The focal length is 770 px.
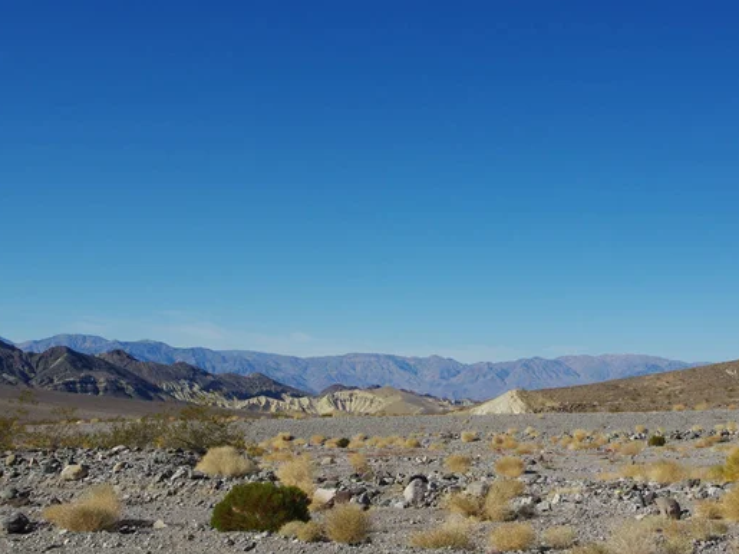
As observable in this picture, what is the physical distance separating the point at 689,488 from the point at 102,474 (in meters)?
15.3

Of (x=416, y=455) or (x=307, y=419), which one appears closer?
(x=416, y=455)

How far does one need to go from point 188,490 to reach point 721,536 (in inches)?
484

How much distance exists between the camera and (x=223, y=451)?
22.6 metres

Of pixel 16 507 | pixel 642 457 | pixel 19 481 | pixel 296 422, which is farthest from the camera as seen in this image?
pixel 296 422

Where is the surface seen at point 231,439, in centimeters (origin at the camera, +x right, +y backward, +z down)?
(-506, -2849, 599)

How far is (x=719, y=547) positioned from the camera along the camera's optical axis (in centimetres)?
1107

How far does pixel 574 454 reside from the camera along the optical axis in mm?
27093

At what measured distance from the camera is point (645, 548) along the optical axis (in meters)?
10.4

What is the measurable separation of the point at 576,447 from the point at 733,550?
62.1 feet

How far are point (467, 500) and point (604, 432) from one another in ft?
75.2

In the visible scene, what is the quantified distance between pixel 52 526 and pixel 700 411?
3830 cm

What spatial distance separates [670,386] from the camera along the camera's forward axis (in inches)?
2378

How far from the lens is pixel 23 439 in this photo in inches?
1221

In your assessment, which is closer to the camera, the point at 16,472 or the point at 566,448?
the point at 16,472

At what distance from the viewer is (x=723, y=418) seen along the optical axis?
127 ft

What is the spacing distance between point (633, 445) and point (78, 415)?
65962 millimetres

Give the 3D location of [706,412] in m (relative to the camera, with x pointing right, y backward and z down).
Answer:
(18.39, -41.68, 7.40)

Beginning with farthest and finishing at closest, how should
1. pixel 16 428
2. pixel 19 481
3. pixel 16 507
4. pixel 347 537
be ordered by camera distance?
1. pixel 16 428
2. pixel 19 481
3. pixel 16 507
4. pixel 347 537

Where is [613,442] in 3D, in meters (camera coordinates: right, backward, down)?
(9.57, -30.07, 6.51)

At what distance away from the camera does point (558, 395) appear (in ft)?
198

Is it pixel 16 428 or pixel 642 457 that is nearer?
pixel 642 457

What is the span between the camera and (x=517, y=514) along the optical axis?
47.1 ft
